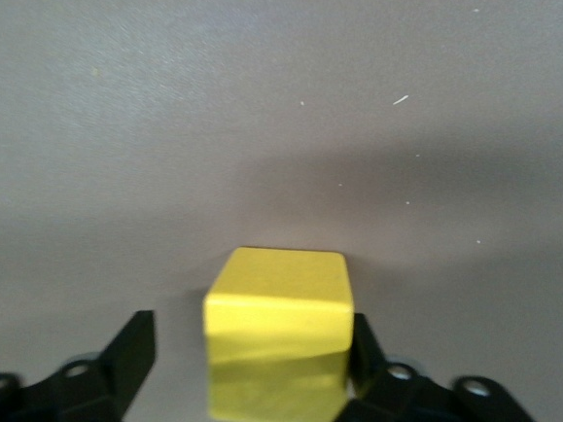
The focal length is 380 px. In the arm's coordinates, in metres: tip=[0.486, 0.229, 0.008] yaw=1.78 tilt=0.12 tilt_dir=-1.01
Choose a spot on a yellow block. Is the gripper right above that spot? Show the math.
Yellow block: at (279, 310)
Going straight down, the gripper lands at: (253, 327)
Offset right in the picture: about 0.015 m
Offset up in the picture: about 0.029 m
Picture right, in the arm's axes = (cos(yaw), sin(yaw)) = (cos(1.78), sin(1.78)) = (-0.208, 0.978)
Picture up, in the arm's axes = (-sin(yaw), cos(yaw)) = (-0.978, -0.208)
Move = offset right * picture right + offset up * picture up = 0.015 * (-0.208, 0.978) + 0.029 * (-0.978, -0.208) = (-0.031, 0.009) m
Goal = tip + move = (0.486, 0.229) + (-0.031, 0.009) = (0.455, 0.238) m
Distance to move = sqrt((-0.031)^2 + 0.009^2) = 0.032 m
Lined up (within 0.02 m)? 0.032 >= 0.02, so no
